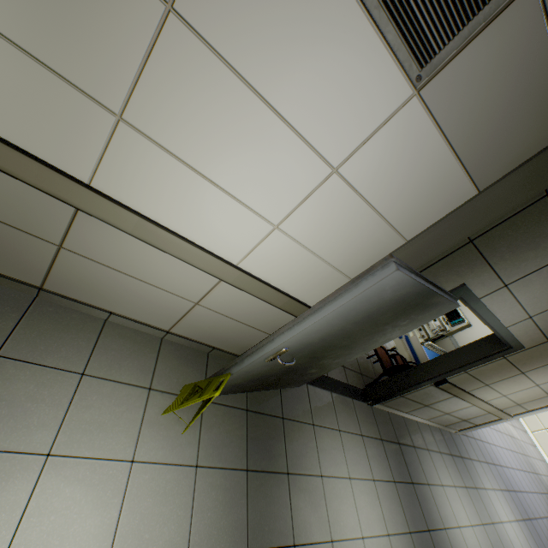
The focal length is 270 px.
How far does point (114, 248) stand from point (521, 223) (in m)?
2.82

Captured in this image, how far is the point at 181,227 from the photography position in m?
1.75

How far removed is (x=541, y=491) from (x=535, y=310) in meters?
9.46

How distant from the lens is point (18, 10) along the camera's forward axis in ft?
3.35

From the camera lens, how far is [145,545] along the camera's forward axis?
1.71 m

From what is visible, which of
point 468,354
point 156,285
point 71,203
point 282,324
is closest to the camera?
point 71,203

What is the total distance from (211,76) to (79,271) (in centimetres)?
159

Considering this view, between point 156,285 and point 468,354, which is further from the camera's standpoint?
point 468,354

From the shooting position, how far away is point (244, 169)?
1.51 metres

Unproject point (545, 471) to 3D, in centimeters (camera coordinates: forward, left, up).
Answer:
(959, -948, -690)

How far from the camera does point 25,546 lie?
4.60ft

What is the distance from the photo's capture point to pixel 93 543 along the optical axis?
157 cm

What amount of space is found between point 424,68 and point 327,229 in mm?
927

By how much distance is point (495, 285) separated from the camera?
2424mm

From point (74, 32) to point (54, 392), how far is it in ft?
6.59

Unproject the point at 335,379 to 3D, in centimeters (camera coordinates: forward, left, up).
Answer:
(407, -91, -157)

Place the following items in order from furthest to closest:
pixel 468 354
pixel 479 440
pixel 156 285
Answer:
pixel 479 440
pixel 468 354
pixel 156 285

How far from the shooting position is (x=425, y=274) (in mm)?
2248

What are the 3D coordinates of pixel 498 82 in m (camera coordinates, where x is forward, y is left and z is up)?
(1.30, -1.07, 0.91)

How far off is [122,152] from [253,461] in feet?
8.69

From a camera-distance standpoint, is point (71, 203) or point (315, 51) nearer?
point (315, 51)

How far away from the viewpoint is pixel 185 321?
97.0 inches
